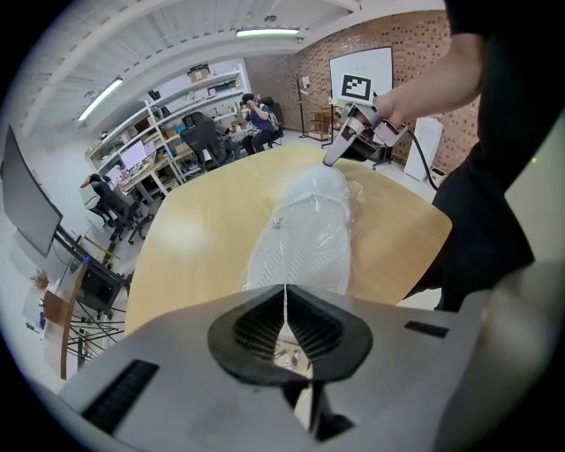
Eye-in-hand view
Question: What's the range from the camera to pixel (209,244), in metres? Number only.
Answer: 0.216

Question: How do pixel (398,214) and pixel (293,145) compare, which is closer to the camera?
Answer: pixel (398,214)

Question: Compute the norm of the vector from pixel (293,145) to pixel (209,244). I need it in metres. Number only.
Answer: 0.509

Question: Estimate the true distance between pixel (169,191) and pixel (237,208). I need it in metres. Number only.
Answer: 2.654

Question: Find the distance between pixel (200,127) and the camera. I need it in metres. Number only.
Answer: 1.349

Question: Is it pixel (263,147) or pixel (237,208) that's closer to the camera?
Answer: pixel (237,208)

Question: How far does the camera sit from pixel (169,191), in metres? Number only.
Answer: 1.965

